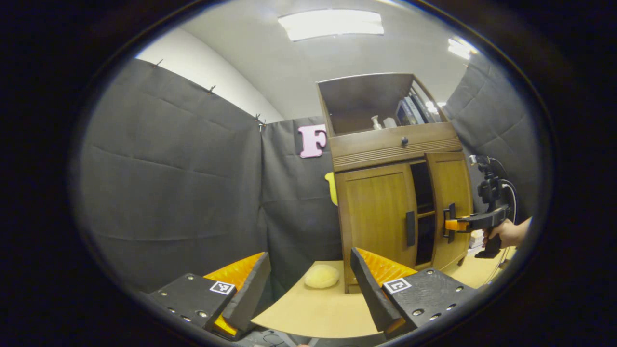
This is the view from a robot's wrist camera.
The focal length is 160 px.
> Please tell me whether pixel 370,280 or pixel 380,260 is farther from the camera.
Pixel 380,260.
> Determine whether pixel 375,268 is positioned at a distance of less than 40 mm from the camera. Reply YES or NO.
NO.
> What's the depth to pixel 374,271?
Approximately 85 mm.
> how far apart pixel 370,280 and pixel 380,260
Approximately 31 mm.
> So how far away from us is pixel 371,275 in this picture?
Approximately 80 mm.
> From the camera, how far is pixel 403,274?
Approximately 71 mm.
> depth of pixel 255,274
Approximately 89 mm.
